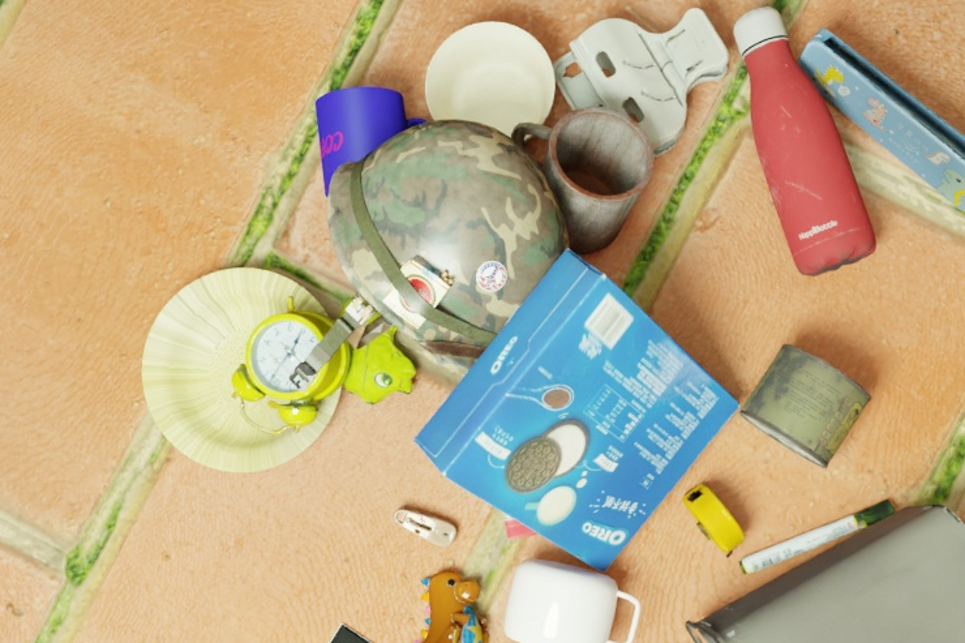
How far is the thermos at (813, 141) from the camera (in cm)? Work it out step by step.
Edges: (753, 9), (842, 266)
Real size parallel to the image plane ≈ 24.0 cm
Size in the image = √((842 - 753)² + (266 - 9)²) = 272 px
Focal length ≈ 1200 px
Distance from the camera = focal length × real size / size in the image = 1200 × 24.0 / 272 = 105.9 cm
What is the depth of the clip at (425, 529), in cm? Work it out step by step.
Edges: (393, 515), (455, 538)
Real size parallel to the image plane ≈ 6.1 cm
Size in the image = √((455 - 393)² + (538 - 515)²) = 66 px
Distance from the camera = focal length × real size / size in the image = 1200 × 6.1 / 66 = 110.9 cm
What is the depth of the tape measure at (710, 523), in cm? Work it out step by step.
Edges: (689, 490), (737, 546)
Real size parallel to the image plane ≈ 6.6 cm
Size in the image = √((737 - 689)² + (546 - 490)²) = 74 px
Distance from the camera = focal length × real size / size in the image = 1200 × 6.6 / 74 = 107.0 cm
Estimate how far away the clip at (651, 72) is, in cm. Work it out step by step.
Edges: (554, 68), (728, 52)
Real size parallel to the image plane ≈ 15.6 cm
Size in the image = √((728 - 554)² + (68 - 52)²) = 175 px
Distance from the camera = focal length × real size / size in the image = 1200 × 15.6 / 175 = 107.0 cm
